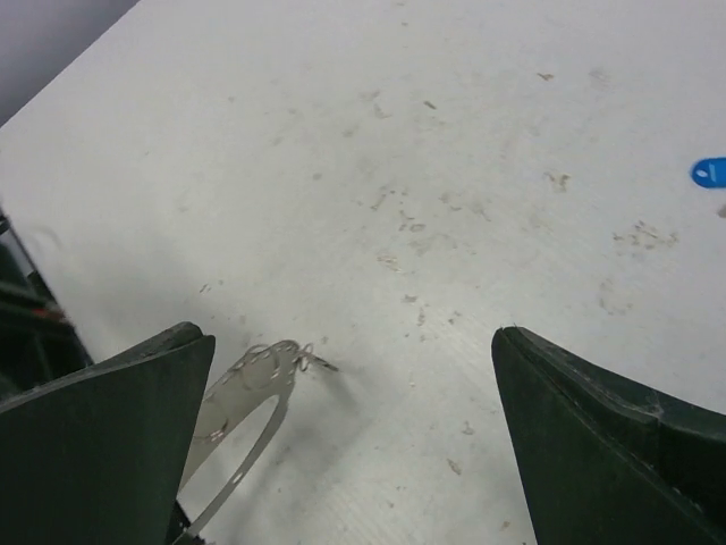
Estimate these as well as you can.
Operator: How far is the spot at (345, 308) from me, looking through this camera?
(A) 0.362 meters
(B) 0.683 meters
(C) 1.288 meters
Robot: A
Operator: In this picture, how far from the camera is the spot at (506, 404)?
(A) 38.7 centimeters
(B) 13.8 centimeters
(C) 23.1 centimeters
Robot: B
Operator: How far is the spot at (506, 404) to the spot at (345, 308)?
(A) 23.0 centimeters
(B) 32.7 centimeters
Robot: A
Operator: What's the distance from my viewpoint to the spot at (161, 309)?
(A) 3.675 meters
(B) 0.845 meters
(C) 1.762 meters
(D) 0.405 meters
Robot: D
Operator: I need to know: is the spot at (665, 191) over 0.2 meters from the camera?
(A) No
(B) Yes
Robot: B
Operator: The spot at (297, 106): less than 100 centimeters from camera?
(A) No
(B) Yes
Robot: B
